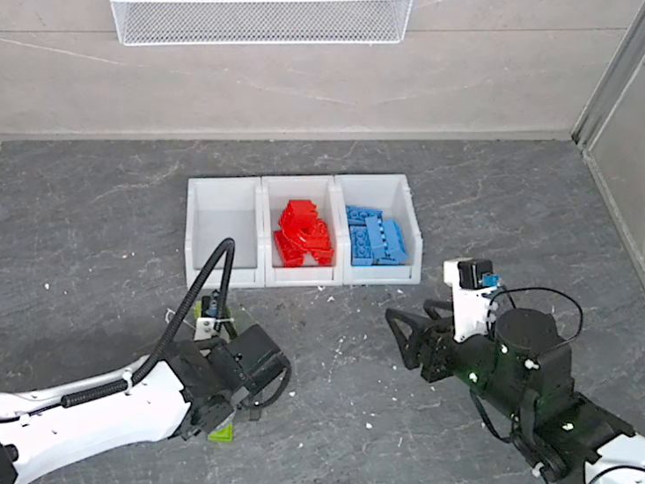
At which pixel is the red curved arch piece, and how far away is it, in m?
(301, 232), 1.012 m
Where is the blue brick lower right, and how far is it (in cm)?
(377, 240), 101.3 cm
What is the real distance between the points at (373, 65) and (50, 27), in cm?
56.2
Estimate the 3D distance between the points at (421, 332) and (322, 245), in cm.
31.3
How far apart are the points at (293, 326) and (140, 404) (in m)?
0.462
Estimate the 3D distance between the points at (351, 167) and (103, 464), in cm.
65.5
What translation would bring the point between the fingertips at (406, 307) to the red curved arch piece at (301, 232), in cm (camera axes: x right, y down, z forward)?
-12.1, -8.6, 18.3
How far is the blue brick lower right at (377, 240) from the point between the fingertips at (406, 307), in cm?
19.7
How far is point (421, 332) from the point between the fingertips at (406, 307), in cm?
9.9
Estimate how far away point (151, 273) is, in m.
1.048
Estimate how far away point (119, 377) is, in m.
0.554
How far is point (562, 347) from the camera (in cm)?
61.5
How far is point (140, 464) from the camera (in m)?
0.850
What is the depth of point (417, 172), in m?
1.188
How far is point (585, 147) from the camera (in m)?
1.276
